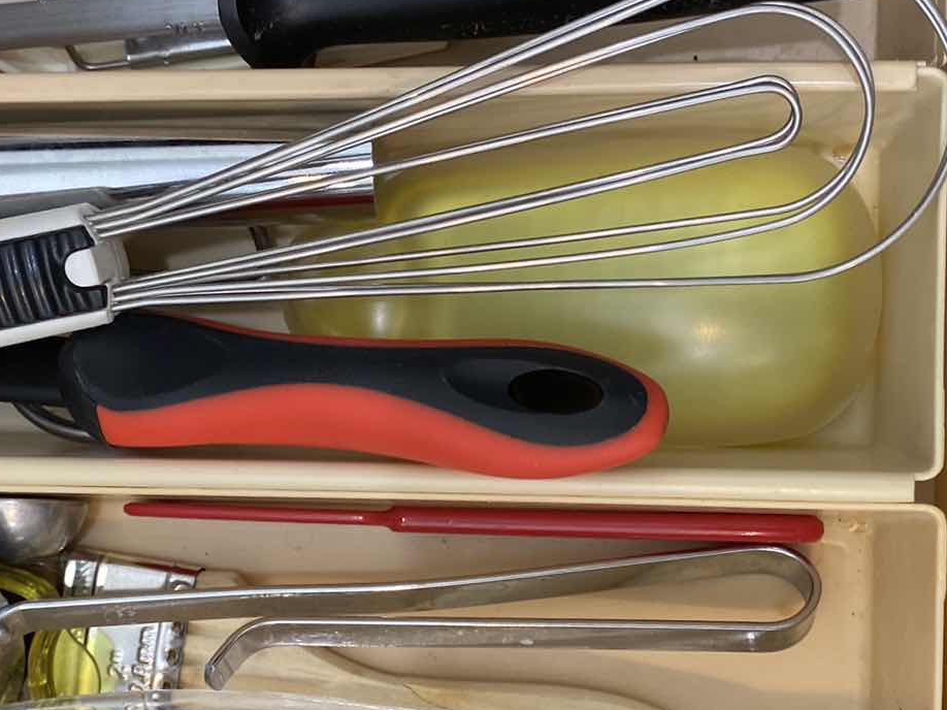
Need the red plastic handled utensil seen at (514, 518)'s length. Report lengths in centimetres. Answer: 13.7 centimetres
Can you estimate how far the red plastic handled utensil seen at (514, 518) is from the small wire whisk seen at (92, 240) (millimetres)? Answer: 100 millimetres
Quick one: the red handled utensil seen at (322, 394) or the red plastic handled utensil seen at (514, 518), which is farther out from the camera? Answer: the red plastic handled utensil
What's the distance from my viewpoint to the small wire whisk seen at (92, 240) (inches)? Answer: 10.1 inches
